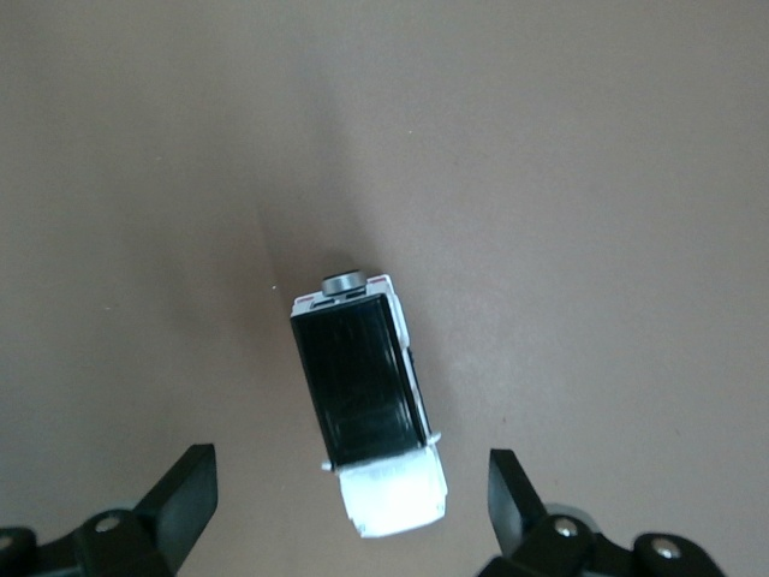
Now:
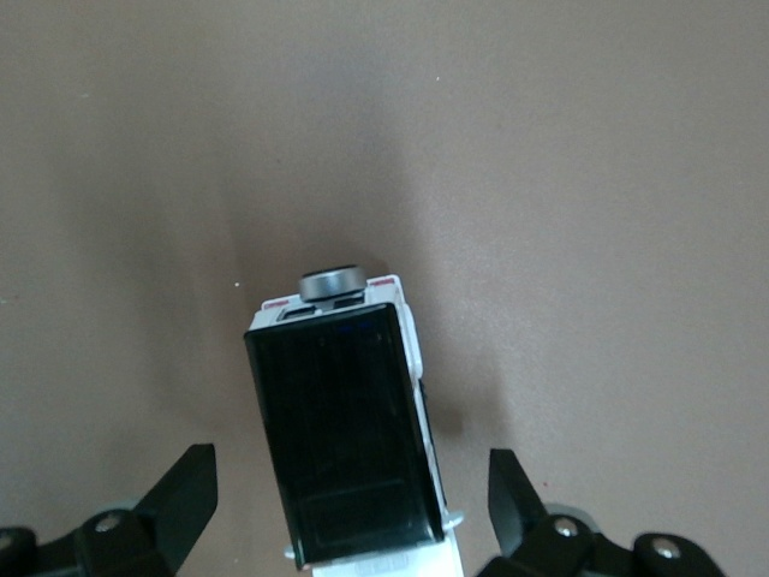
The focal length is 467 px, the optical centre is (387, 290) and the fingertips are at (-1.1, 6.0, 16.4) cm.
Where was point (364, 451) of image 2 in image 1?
[371, 390]
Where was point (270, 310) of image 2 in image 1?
[303, 303]
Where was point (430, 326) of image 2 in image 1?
[414, 309]
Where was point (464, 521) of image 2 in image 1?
[442, 437]
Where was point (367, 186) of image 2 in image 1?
[363, 212]
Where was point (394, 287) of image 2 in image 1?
[386, 283]
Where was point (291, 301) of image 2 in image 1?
[315, 296]
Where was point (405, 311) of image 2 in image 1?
[394, 299]
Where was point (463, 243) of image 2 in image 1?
[434, 249]
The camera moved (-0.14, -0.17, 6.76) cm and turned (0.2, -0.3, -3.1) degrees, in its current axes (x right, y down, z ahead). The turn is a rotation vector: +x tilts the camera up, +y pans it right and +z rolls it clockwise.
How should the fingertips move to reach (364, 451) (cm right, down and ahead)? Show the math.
Match in image 1: (371, 390)
Lens distortion: small
Without the rotation = (371, 390) rotated by (-0.2, 0.3, 3.1) degrees = (368, 391)
Disparity in y = 391 - 451 = -60 px
Pixels from centre = 391 - 290 = 101 px
Depth = (focal length * move down - pixels from centre * move ahead) / disparity = (467 * (-0.17) - 101 * 6.76) / (-60) = (-79.39 - 682.76) / (-60) = -762.15 / (-60) = 12.7 cm
Right of the camera = (x - centre x) * depth / focal length = (364 - 387) * 12.7 / 467 = -0.6 cm
Down from the camera = (y - centre y) * depth / focal length = (451 - 290) * 12.7 / 467 = 4.4 cm
Offset = (right, down, depth) - fingertips = (-0.6, 4.4, 12.7) - (-1.1, 6.0, 16.4) = (0.5, -1.6, -3.7) cm
Between the fingers? no
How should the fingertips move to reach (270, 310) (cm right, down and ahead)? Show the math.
Match in image 1: (303, 303)
Lens distortion: small
Without the rotation = (303, 303) rotated by (-0.2, 0.3, 3.1) degrees = (305, 300)
Disparity in x = 305 - 270 = 35 px
Pixels from centre = 305 - 387 = -82 px
Depth = (focal length * move right - pixels from centre * move ahead) / disparity = (467 * (-0.14) - (-82) * 6.76) / 35 = (-65.38 - (-554.32)) / 35 = 488.94 / 35 = 14.0 cm
Right of the camera = (x - centre x) * depth / focal length = (270 - 387) * 14.0 / 467 = -3.5 cm
Down from the camera = (y - centre y) * depth / focal length = (310 - 290) * 14.0 / 467 = 0.6 cm
Offset = (right, down, depth) - fingertips = (-3.5, 0.6, 14.0) - (-1.1, 6.0, 16.4) = (-2.4, -5.4, -2.4) cm
Between the fingers? no
